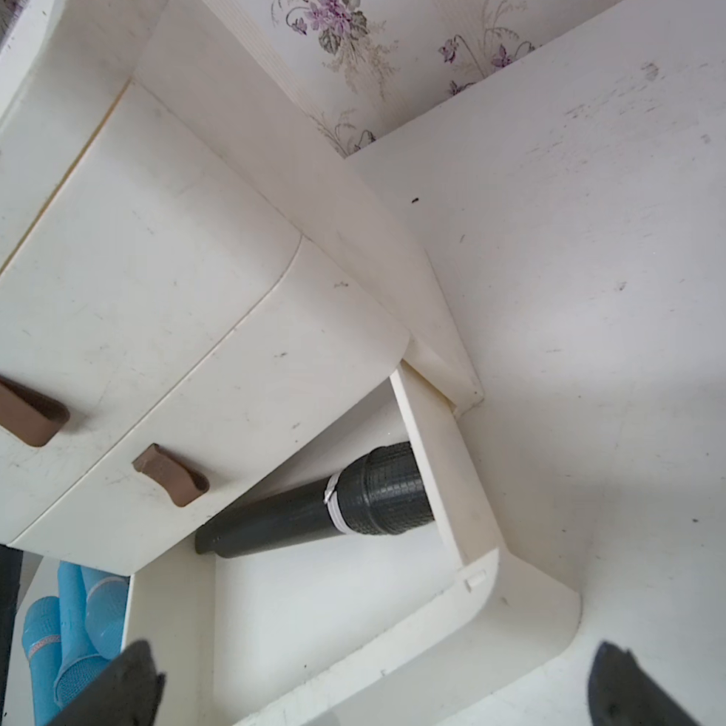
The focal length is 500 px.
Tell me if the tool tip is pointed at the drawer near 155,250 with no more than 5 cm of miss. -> nope
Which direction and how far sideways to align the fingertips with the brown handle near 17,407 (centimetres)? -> left 15.2 cm
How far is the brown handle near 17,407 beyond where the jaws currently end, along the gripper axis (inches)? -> 4.9 in
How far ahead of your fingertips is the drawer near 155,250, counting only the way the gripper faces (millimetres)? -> 129 mm
